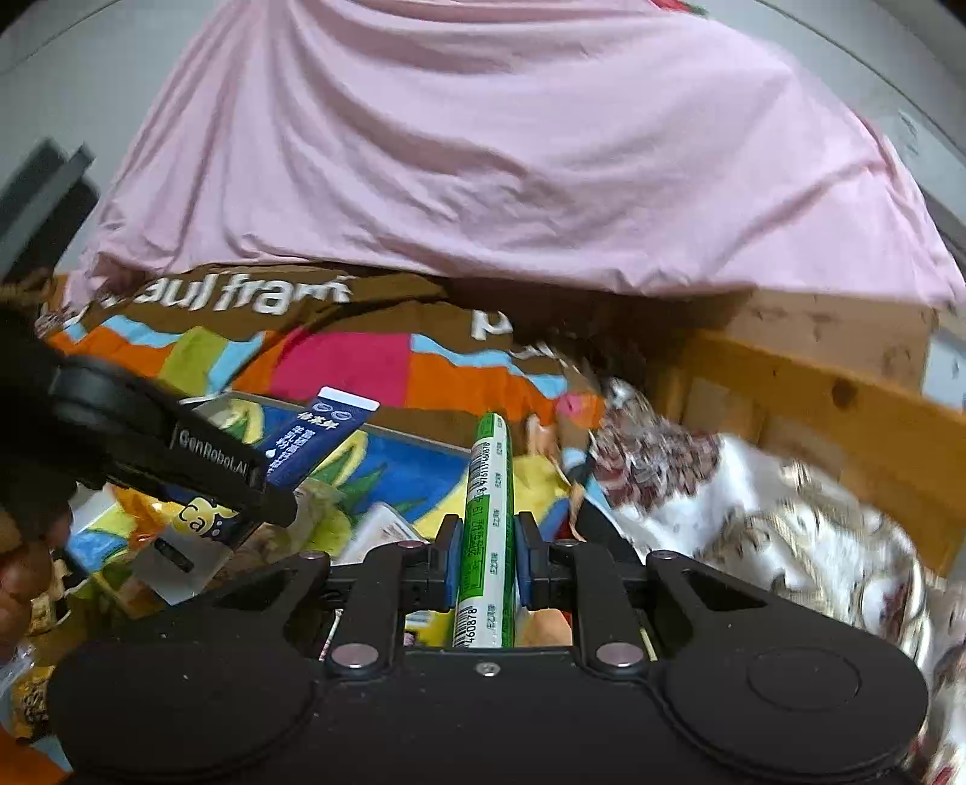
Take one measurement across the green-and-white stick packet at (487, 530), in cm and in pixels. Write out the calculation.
Actual size ~ 1.5 cm
Edge pixels: (464, 529), (513, 533)
Size in the image = sqrt((513 - 464)**2 + (533 - 529)**2) = 49 px
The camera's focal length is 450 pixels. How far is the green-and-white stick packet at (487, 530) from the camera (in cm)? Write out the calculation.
Distance from the camera = focal length * actual size / size in the image = 450 * 1.5 / 49 = 13.8 cm
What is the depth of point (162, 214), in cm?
64.7
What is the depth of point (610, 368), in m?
0.719
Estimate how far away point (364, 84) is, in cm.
57.7
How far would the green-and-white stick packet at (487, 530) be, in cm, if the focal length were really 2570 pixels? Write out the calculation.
Distance from the camera = focal length * actual size / size in the image = 2570 * 1.5 / 49 = 78.7 cm
